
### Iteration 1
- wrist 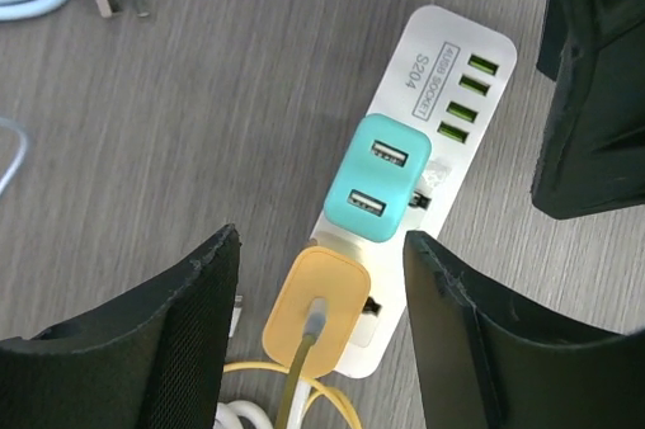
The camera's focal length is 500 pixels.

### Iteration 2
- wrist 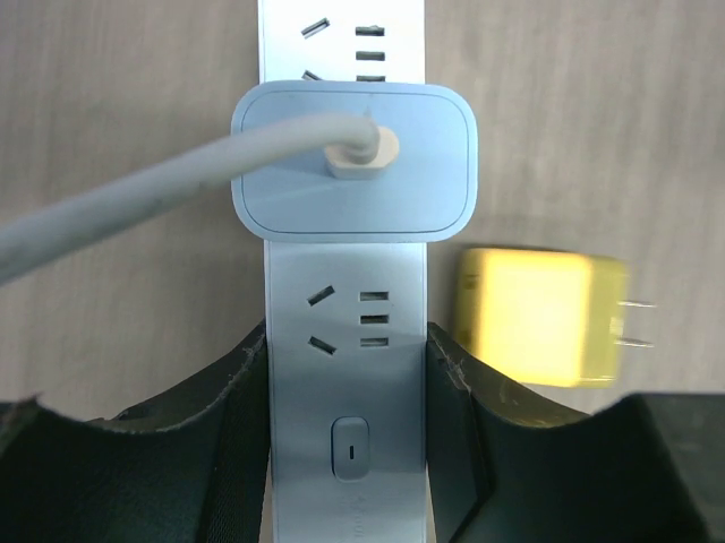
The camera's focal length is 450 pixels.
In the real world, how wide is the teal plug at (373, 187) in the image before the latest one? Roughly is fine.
25 mm.
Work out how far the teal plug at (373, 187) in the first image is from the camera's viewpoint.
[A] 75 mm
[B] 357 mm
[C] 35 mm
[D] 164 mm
D
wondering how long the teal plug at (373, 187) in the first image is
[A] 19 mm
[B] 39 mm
B
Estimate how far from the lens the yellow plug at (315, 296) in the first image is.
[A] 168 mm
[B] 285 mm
A
